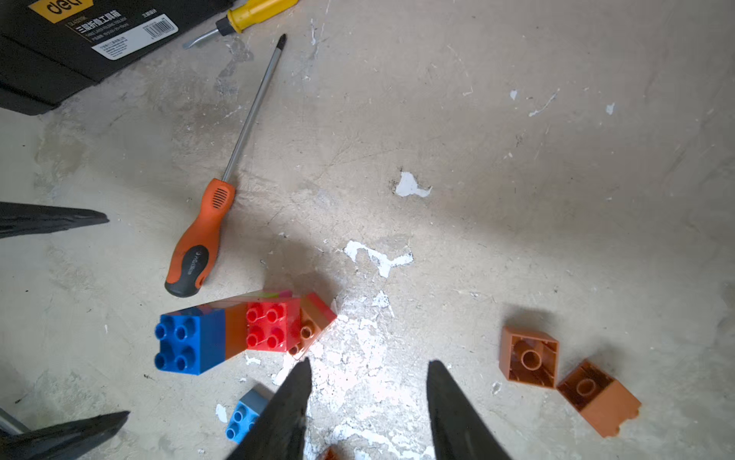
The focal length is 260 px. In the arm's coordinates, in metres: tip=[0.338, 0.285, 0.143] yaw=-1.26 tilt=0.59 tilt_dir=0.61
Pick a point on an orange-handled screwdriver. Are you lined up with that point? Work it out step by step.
Orange-handled screwdriver: at (198, 247)
Where the gripper would land: (396, 306)
Offset right in the picture ≈ -0.178 m
Offset up in the picture ≈ 0.048 m
Picture right, in the arm's axes = (cos(yaw), sin(yaw)) = (cos(-1.26), sin(-1.26)) = (0.306, -0.952)
Picture up, in the arm's axes = (-sin(yaw), cos(yaw)) = (0.952, 0.306)
Move = offset right × picture right + offset up × picture up = -0.178 × (0.306, -0.952) + 0.048 × (0.952, 0.306) = (-0.009, 0.184) m
Goal = tip + move = (0.338, 0.285) + (-0.009, 0.184) = (0.329, 0.469) m
Length of the move = √((-0.009)² + 0.184²) = 0.184 m
Lined up (within 0.02 m)? 0.184 ≥ 0.02, so no
